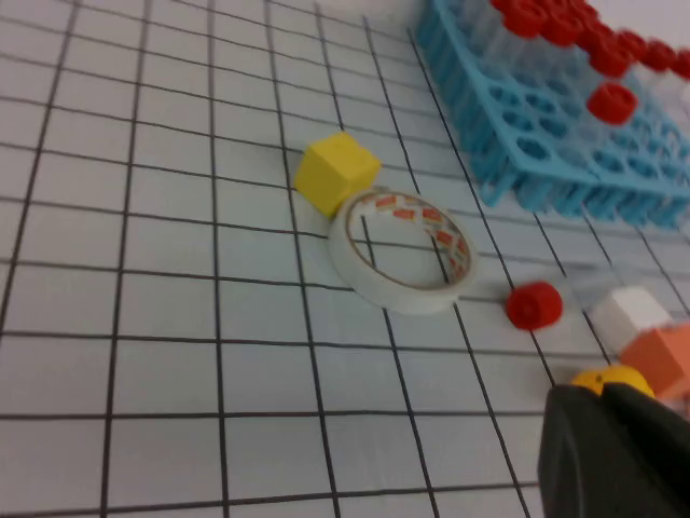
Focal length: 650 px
Operator: If the red cap @ (x=535, y=304) slid sideways at a constant speed, which way, left or right, would get it out of the photo sooner?
Robot: right
Operator: After applying np.flipud to the image, which would appear lower, the red cap @ (x=535, y=304) or the cube @ (x=339, y=167)?
Robot: the cube
Operator: Keeping the red cap @ (x=535, y=304) visible while masking the tape roll, from which side of the image should a card slide in: right or left?
Robot: left
Operator: When packing a bag, which of the red cap @ (x=535, y=304) or the tape roll is the bulkier item to fit in?
Robot: the tape roll
